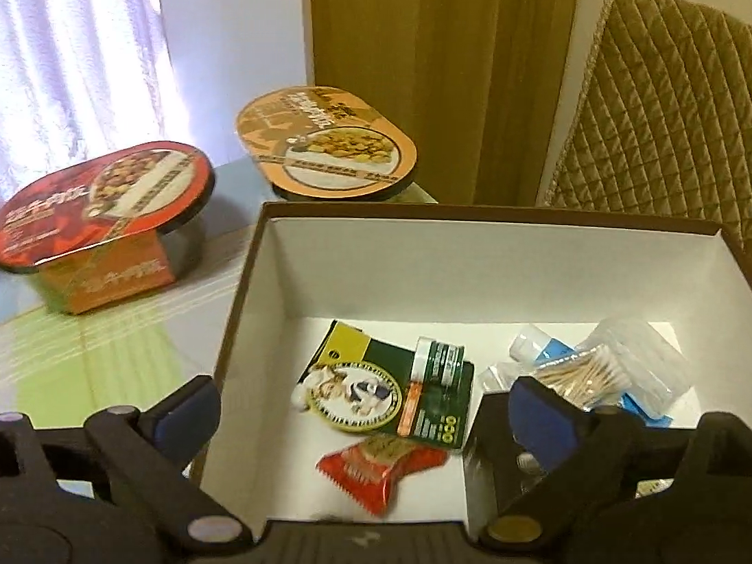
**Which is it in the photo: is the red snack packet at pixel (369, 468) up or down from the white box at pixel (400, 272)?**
down

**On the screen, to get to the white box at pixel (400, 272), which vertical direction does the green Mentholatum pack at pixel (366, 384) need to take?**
up

